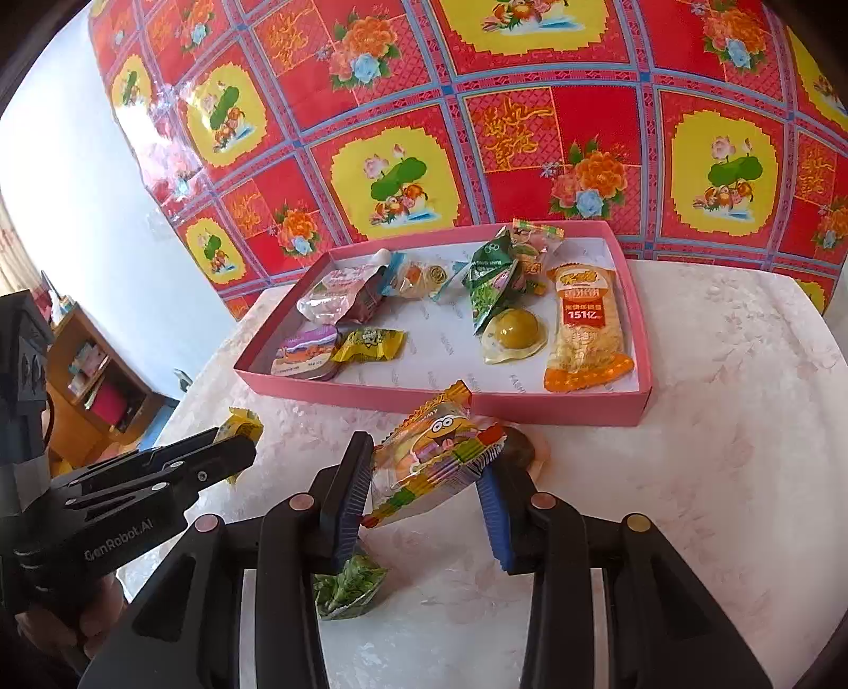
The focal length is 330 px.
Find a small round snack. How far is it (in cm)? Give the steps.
Position in the image: (513, 333)
Opposite edges: (509, 308), (517, 358)
Size in the image = sqrt((517 - 509)^2 + (358 - 308)^2) = 51 px
Physical size: about 3.1 cm
Distance from the camera = focal length * physical size / size in the image = 330 * 3.1 / 51 = 20.1 cm
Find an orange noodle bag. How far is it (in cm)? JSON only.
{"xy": [587, 355], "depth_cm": 16.0}
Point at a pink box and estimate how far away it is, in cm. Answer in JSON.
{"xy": [581, 407], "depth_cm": 13.8}
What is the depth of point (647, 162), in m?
0.169
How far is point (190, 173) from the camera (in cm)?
27.2
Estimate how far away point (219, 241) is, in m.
0.350
